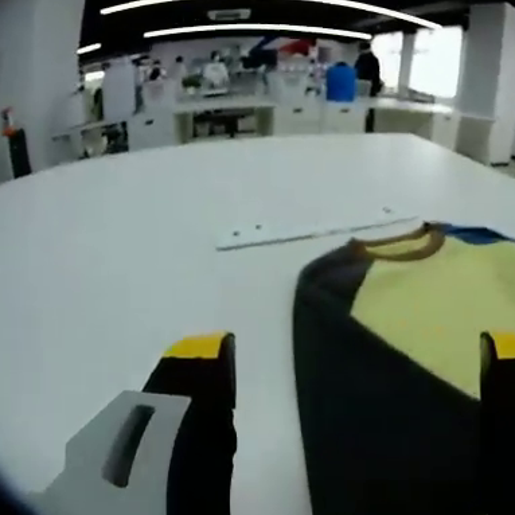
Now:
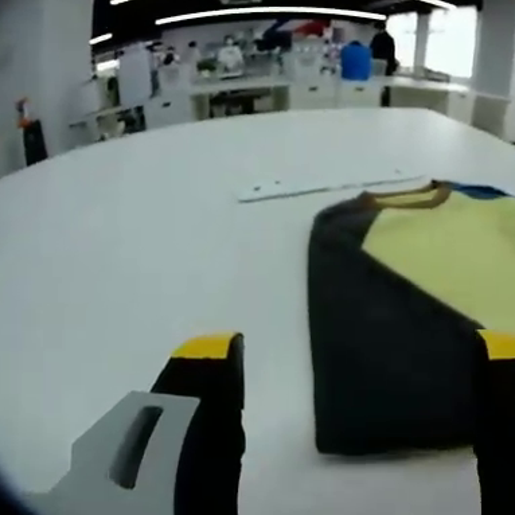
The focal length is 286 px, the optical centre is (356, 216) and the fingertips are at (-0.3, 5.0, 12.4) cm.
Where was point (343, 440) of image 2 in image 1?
out of view
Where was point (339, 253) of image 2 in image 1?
[327, 320]
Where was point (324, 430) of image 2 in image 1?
out of view
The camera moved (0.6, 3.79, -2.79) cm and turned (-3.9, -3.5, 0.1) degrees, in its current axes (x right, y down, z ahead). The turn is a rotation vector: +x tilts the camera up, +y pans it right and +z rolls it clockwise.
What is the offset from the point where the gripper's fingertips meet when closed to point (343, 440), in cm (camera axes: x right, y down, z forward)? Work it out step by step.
Match in image 1: out of view, so can't triangulate
Depth by eye: about 12.3 cm
Right of the camera: about -0.7 cm
Down from the camera: about 12.5 cm
Offset = (right, down, depth) - fingertips = (-0.7, 12.5, 12.3) - (-0.3, 5.0, 12.4) = (-0.4, 7.5, -0.1) cm
Between the fingers? no
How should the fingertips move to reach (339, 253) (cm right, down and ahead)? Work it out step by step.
Match in image 1: (327, 320)
Lens distortion: too large to triangulate
Depth by eye: about 27.1 cm
Right of the camera = (x - centre x) * depth / focal length = (339 - 356) * 27.1 / 286 = -1.6 cm
Down from the camera = (y - centre y) * depth / focal length = (253 - 216) * 27.1 / 286 = 3.5 cm
Offset = (right, down, depth) - fingertips = (-1.6, 3.5, 27.1) - (-0.3, 5.0, 12.4) = (-1.3, -1.5, 14.7) cm
Between the fingers? no
